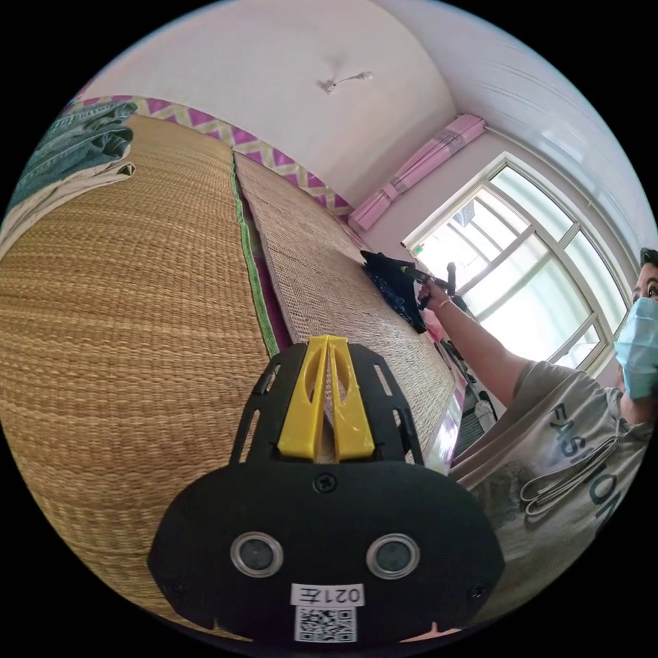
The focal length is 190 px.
**Question:** is the surface at (175,415) nearer to camera compared to the surface at (336,210)
Return a boolean.
**Answer:** True

**Question:** Camera-to-surface at (216,314) range (metres)?
**Answer:** 0.39m.

**Question:** the depth at the surface at (462,240) (metres)?
**Answer:** 3.12m.

**Question:** Between the surface at (407,387) and the surface at (436,197), which is nearer the lens?
**Answer:** The surface at (407,387).

**Question:** What depth would a depth sensor at the camera report for the surface at (465,227) (metres)?
**Answer:** 3.06m.

**Question:** what is distance between the surface at (175,415) and the surface at (336,210)
I need it in metres.
**Answer:** 4.90m.

